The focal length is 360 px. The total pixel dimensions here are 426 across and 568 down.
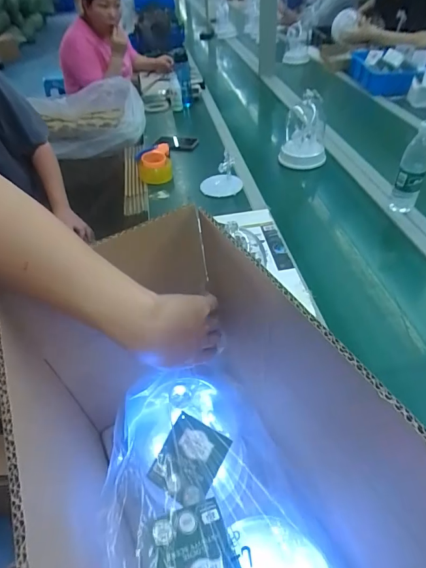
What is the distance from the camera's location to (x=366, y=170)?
1.22 m

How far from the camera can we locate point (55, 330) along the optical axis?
0.42 metres

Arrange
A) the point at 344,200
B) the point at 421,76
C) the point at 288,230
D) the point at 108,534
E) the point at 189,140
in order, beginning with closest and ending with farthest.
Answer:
the point at 108,534 < the point at 288,230 < the point at 344,200 < the point at 189,140 < the point at 421,76

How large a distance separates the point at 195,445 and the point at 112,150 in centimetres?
138.3

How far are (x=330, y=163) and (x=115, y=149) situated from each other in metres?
0.84

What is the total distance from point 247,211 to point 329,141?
468 millimetres

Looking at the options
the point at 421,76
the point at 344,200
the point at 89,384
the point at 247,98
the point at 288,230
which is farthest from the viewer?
the point at 247,98

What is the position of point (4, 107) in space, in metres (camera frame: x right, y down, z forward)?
(-0.626, -0.529, 1.097)

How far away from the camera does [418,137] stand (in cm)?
89.5

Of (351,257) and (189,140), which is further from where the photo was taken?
(189,140)

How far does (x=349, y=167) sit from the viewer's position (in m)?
1.25

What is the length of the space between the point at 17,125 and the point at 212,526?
4.029 feet

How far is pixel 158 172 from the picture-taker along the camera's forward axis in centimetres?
116.7

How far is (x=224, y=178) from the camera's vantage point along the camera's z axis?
45.46 inches

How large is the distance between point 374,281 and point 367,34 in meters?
2.26

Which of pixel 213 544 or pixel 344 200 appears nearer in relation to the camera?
pixel 213 544

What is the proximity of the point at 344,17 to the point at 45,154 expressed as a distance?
82.77 inches

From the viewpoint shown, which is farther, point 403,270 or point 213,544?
point 403,270

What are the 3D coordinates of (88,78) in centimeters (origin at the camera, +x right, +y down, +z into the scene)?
(-59.7, -98.6, 175.4)

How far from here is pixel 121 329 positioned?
0.31 metres

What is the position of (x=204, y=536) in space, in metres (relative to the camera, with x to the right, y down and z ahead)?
(-0.007, 0.202, 0.289)

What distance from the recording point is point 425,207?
1.05m

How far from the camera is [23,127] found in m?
1.13
